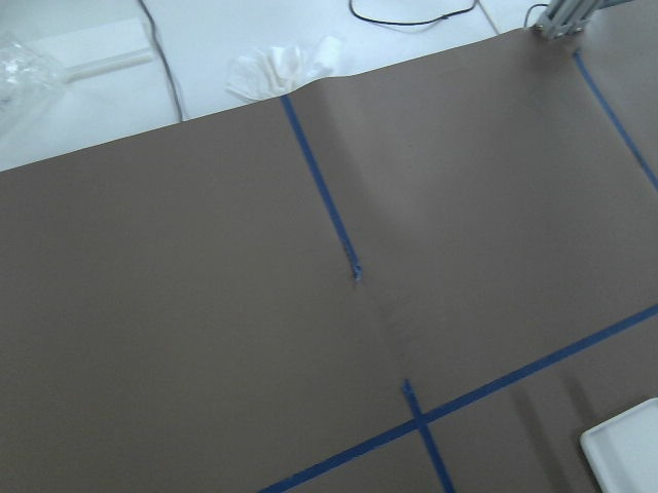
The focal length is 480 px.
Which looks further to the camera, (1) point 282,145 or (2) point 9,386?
(1) point 282,145

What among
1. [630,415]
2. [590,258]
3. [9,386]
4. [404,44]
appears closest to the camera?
[9,386]

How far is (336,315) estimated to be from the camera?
0.476 metres

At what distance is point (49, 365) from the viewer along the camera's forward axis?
0.415 m

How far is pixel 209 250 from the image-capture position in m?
0.474

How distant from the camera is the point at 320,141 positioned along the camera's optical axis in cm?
53.4

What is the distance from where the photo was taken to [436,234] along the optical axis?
0.525 meters

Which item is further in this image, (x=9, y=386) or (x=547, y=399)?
(x=547, y=399)

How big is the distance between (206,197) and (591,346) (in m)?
0.440

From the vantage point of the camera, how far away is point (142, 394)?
16.59 inches

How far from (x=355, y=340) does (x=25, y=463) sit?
0.982 feet

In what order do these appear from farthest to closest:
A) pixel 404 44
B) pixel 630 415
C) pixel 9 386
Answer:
pixel 404 44 > pixel 630 415 > pixel 9 386

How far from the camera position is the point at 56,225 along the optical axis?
0.454 meters

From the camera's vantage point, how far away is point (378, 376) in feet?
1.527

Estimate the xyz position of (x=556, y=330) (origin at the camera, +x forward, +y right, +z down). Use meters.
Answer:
(0.516, 0.245, 0.087)

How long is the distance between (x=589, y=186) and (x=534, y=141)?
0.285ft

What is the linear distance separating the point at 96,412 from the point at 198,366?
9.2 cm

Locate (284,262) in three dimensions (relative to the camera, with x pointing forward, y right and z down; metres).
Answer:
(0.483, -0.046, 0.013)

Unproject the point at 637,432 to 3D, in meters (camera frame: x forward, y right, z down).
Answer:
(0.482, 0.313, 0.187)

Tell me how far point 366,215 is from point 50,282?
1.027ft

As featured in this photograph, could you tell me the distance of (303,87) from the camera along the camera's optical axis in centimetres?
54.8

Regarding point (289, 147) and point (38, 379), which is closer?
point (38, 379)

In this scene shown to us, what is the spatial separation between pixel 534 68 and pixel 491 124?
118mm
